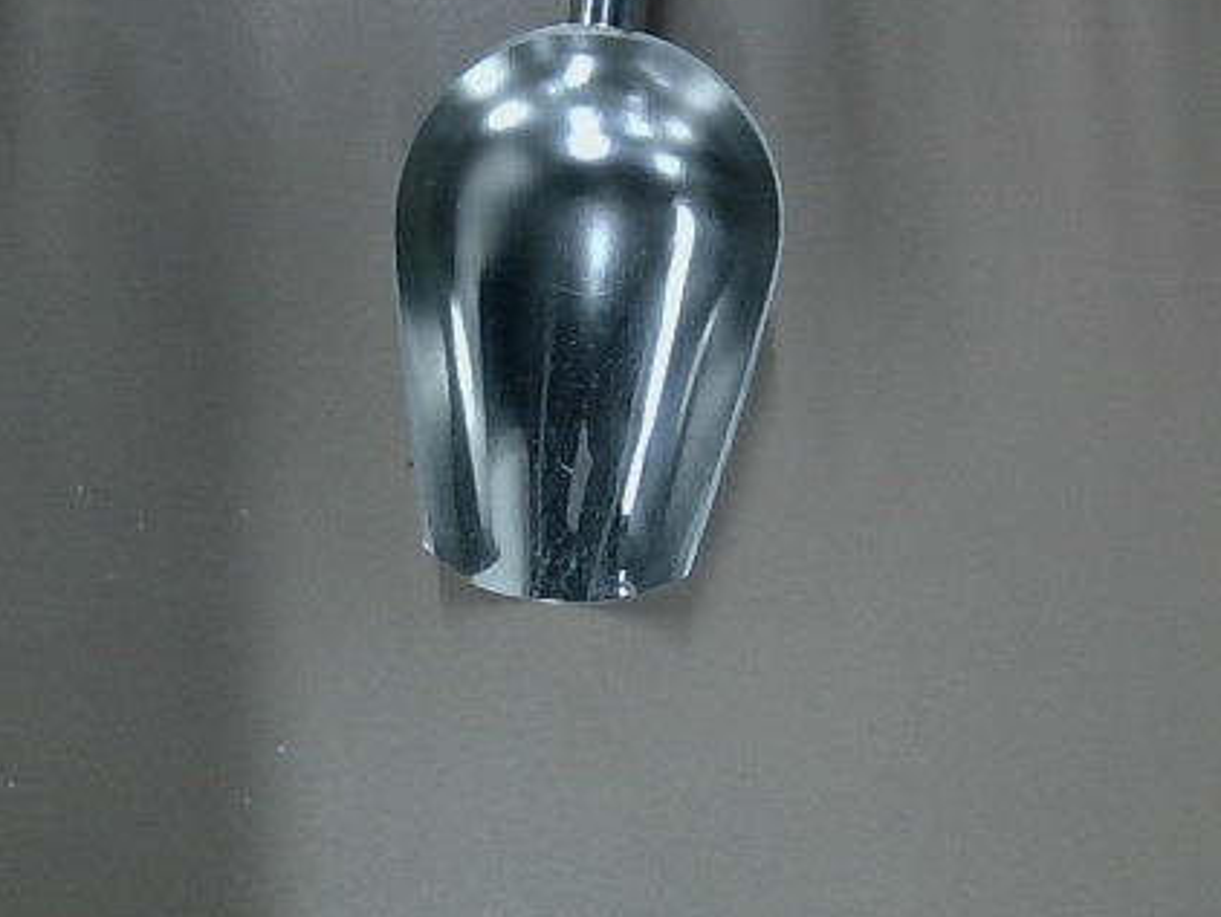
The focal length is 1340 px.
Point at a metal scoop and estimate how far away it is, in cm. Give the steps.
Location: (591, 189)
Opposite edges: (400, 185), (776, 185)
Span in the image = 776 - 400 = 376 px
Real span ≈ 9.2 cm
Depth = focal length × real span / span in the image = 1340 × 9.2 / 376 = 32.8 cm
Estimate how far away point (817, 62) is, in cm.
37.6
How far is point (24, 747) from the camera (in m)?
0.352
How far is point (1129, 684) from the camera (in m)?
0.379
